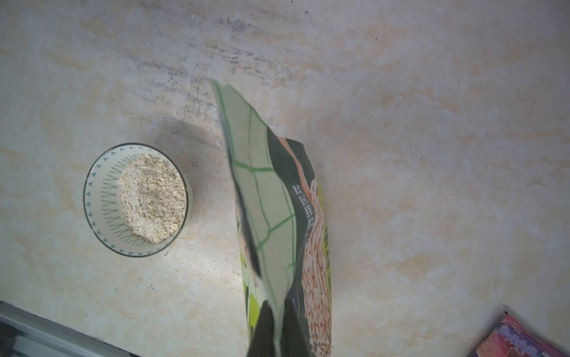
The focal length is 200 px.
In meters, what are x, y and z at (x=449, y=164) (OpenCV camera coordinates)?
(0.212, -0.028, 0.253)

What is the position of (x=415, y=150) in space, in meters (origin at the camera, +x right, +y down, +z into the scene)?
(0.170, -0.045, 0.255)

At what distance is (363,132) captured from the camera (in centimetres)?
25.8

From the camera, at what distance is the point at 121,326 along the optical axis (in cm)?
28.7

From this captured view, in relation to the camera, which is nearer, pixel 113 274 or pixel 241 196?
pixel 241 196

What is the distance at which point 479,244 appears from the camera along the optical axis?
0.255m

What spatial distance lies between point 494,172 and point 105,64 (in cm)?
53.0

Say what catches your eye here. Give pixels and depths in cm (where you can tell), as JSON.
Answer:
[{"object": "small round breakfast bowl", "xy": [101, 197], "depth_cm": 22.4}, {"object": "oats", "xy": [151, 197], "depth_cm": 22.9}, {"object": "lime-green pouch", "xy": [271, 200]}]

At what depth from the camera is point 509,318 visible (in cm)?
24.8

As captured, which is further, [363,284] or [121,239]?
[363,284]

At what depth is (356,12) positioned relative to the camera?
254 mm

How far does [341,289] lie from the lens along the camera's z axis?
0.266m

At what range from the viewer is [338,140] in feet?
0.854

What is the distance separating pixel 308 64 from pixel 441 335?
1.226ft

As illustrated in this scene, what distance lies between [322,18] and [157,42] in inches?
8.75

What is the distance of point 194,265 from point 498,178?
41.0 centimetres

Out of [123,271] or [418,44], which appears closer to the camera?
[418,44]

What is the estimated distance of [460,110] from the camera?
0.250 metres
